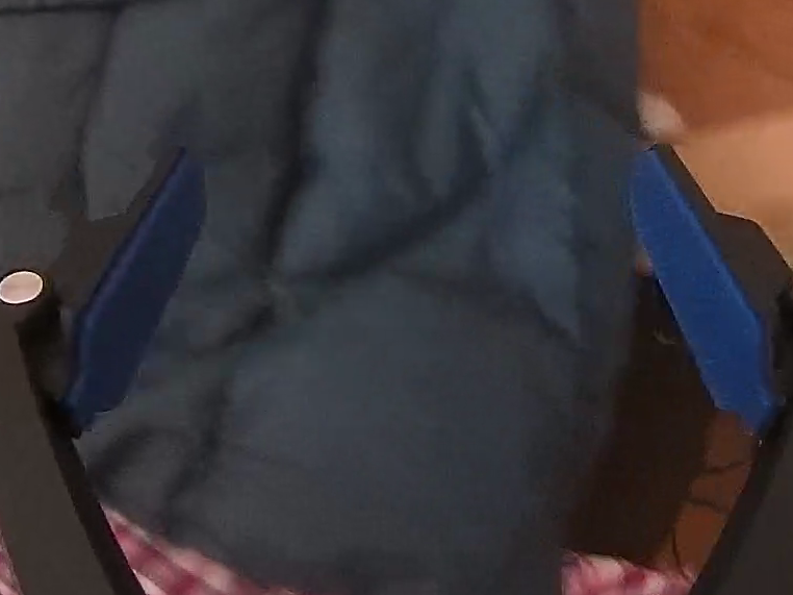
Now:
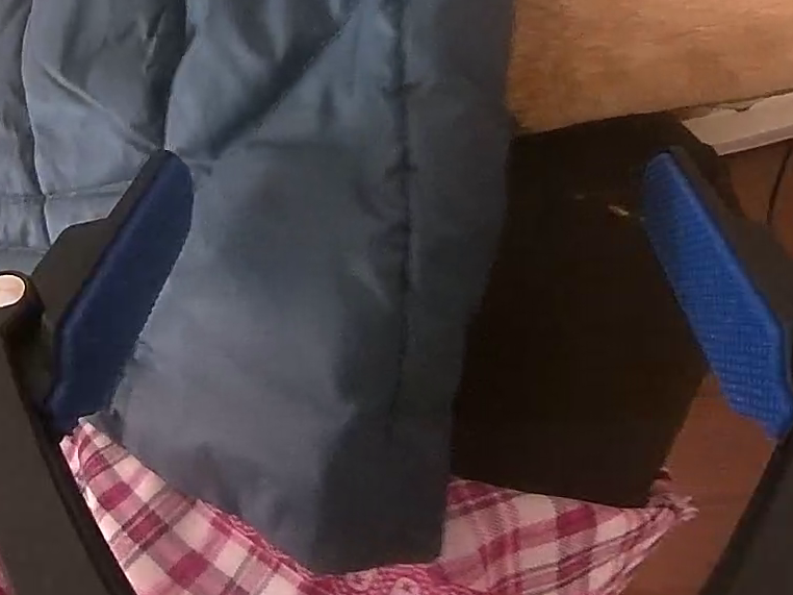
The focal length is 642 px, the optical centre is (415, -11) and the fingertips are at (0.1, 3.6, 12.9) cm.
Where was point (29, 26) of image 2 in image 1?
[99, 108]
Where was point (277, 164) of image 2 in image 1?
[433, 299]
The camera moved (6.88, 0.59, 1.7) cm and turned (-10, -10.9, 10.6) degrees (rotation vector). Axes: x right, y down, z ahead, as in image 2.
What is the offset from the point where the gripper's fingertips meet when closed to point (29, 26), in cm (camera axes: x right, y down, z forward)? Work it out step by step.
Match in image 1: (99, 108)
Lens distortion: too large to triangulate
Depth by eye ≈ 17.9 cm
Right of the camera ≈ -12.4 cm
Down from the camera ≈ 1.2 cm
Offset = (right, down, depth) - fingertips = (-12.4, 1.2, 17.9) - (0.1, 3.6, 12.9) = (-12.5, -2.4, 5.0) cm
Between the fingers? no
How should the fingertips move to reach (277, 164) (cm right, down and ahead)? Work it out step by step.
Match in image 1: (433, 299)
Lens distortion: large, but it mostly cancels out here
With the camera's turn undone = (433, 299) rotated by (10, 10.9, -10.6) degrees = (597, 159)
Parallax in x = 597 - 277 = 320 px
Pixels from centre = 597 - 415 = 182 px
Depth = (focal length × move right - pixels from centre × move ahead) / parallax = (642 × 6.88 - 182 × 1.7) / 320 = (4416.96 - 309.4) / 320 = 4107.56 / 320 = 12.8 cm
Right of the camera ≈ -2.9 cm
Down from the camera ≈ 3.6 cm
Offset = (right, down, depth) - fingertips = (-2.9, 3.6, 12.8) - (0.1, 3.6, 12.9) = (-3.0, 0.0, -0.1) cm
Between the fingers? maybe
